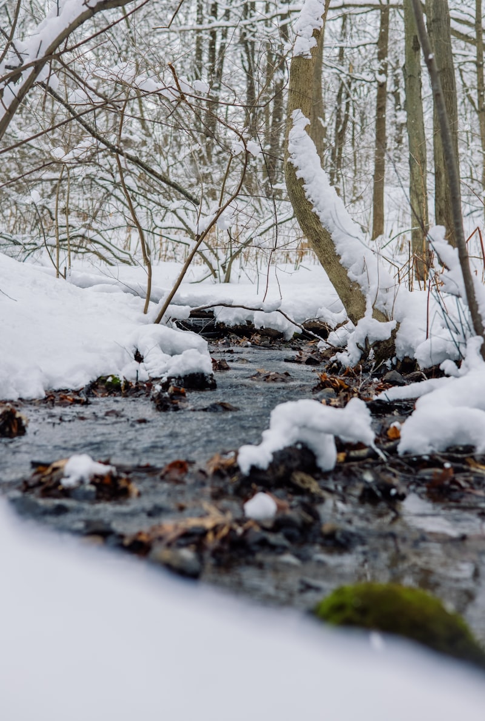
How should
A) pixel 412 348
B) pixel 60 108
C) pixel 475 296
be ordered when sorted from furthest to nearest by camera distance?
pixel 60 108 > pixel 412 348 > pixel 475 296

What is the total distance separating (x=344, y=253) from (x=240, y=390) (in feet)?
5.06

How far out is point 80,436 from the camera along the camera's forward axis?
100 inches

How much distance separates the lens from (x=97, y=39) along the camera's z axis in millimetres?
7730

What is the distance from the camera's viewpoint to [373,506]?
183 centimetres

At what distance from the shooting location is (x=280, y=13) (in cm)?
981

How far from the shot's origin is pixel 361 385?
3.81m

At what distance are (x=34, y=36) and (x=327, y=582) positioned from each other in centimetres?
324

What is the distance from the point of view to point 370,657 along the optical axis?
1.06 meters

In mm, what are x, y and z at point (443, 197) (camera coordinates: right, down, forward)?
(2849, -2312, 7391)

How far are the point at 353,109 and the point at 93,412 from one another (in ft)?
50.3

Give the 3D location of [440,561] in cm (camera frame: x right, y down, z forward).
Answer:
(56, 57, 147)

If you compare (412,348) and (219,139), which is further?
(219,139)

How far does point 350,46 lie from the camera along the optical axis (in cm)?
1152

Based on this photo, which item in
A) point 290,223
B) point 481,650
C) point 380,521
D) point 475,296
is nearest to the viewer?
point 481,650

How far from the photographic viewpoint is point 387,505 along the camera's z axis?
1836 mm

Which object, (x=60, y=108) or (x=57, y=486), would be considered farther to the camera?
(x=60, y=108)

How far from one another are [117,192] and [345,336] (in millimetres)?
5852

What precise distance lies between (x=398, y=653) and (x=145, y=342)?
11.4ft

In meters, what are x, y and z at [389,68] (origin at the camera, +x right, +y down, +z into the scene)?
(4.20, -8.35, 14.90)

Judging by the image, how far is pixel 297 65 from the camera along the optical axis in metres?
4.34

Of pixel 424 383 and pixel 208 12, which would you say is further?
pixel 208 12

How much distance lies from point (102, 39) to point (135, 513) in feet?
26.1
